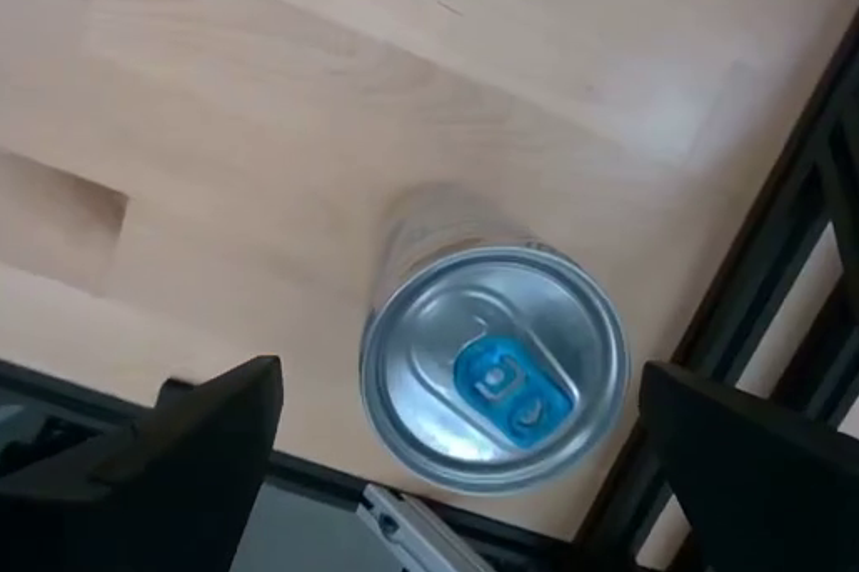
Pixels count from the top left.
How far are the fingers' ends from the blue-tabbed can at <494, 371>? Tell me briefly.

Measured from the fingertips, the blue-tabbed can at <494, 371> is 8mm away.

